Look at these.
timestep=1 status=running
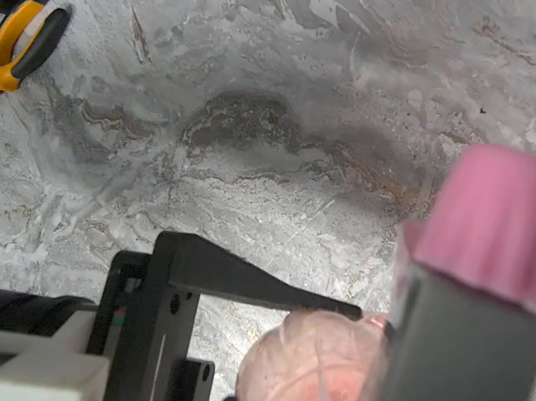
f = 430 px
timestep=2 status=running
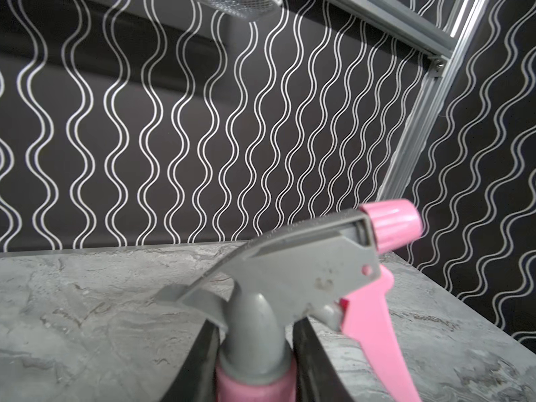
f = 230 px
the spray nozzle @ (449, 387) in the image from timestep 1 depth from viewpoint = 1.8 inches
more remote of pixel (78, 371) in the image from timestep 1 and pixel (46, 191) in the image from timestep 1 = pixel (46, 191) in the image from timestep 1
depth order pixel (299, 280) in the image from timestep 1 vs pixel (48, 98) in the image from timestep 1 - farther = pixel (48, 98) in the image from timestep 1
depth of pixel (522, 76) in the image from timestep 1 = 11.2 inches
